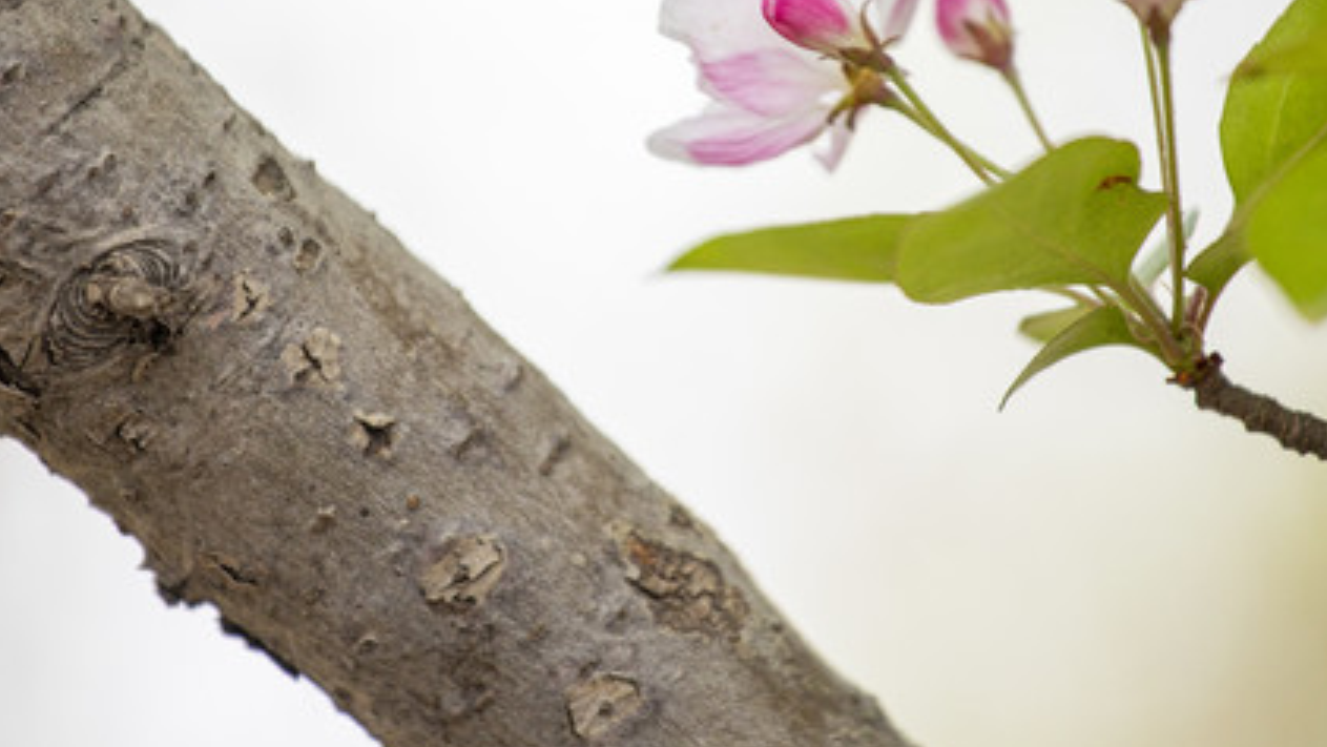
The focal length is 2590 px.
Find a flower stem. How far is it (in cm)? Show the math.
Position in the image: (1167, 165)
Edge pixels: (1152, 33), (1180, 332)
Size in pixels = √((1180 − 1152)² + (332 − 33)²) = 300 px
Real size ≈ 3.4 cm
Distance = focal length × real size ÷ size in pixels = 2590 × 3.4 ÷ 300 = 29.4 cm
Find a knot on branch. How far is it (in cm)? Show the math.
Position in the image: (118, 304)
Edge pixels: (48, 351), (181, 266)
Size in pixels = √((181 − 48)² + (351 − 266)²) = 158 px
Real size ≈ 1.8 cm
Distance = focal length × real size ÷ size in pixels = 2590 × 1.8 ÷ 158 = 29.5 cm
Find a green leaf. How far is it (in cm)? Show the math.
Position in the image: (1035, 228)
Edge pixels: (896, 275), (1155, 193)
Size in pixels = √((1155 − 896)² + (275 − 193)²) = 272 px
Real size ≈ 2.7 cm
Distance = focal length × real size ÷ size in pixels = 2590 × 2.7 ÷ 272 = 25.7 cm
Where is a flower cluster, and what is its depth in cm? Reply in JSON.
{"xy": [871, 4], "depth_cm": 29.5}
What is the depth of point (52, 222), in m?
0.298
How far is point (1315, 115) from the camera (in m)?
0.281
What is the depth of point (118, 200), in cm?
30.1
